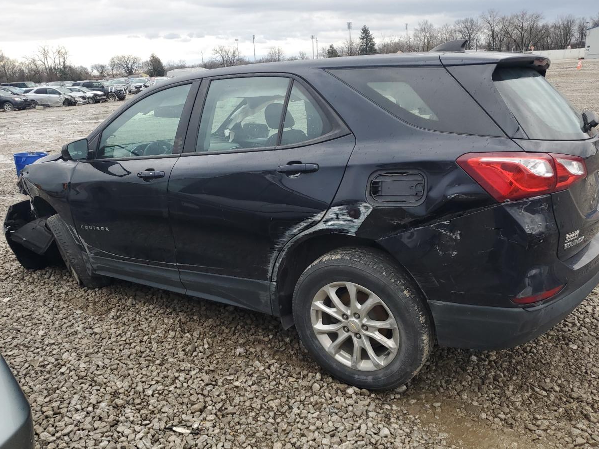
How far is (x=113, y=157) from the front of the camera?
3.62 metres

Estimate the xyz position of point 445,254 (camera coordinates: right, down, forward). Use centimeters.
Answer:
(68, 14, 229)

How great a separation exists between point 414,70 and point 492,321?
130cm

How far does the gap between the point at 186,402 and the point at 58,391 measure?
796mm

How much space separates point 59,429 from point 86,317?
1310 mm

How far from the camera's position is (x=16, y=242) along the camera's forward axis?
4.52m

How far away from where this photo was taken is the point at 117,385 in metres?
2.92

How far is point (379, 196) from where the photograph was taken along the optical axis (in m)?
2.40

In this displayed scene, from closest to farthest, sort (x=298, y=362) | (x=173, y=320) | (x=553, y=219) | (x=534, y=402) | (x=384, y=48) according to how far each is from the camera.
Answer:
(x=553, y=219)
(x=534, y=402)
(x=298, y=362)
(x=173, y=320)
(x=384, y=48)

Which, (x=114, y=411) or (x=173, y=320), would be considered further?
(x=173, y=320)

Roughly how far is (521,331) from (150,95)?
2823mm

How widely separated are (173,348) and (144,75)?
8365 cm

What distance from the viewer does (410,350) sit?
249 centimetres

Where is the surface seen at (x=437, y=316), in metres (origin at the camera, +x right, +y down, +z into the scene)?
(0.67, 0.45, 2.42)

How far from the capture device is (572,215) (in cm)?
230

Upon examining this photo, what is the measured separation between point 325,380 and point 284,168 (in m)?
1.25

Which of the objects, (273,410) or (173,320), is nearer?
(273,410)

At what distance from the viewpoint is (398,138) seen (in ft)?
7.94

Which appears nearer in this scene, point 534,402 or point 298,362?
point 534,402

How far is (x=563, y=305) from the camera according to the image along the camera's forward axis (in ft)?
7.69

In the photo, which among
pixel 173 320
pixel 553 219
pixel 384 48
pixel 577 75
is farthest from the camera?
pixel 384 48

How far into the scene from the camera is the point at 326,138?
264cm

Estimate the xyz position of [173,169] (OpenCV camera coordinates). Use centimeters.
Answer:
(-82, -35, 319)
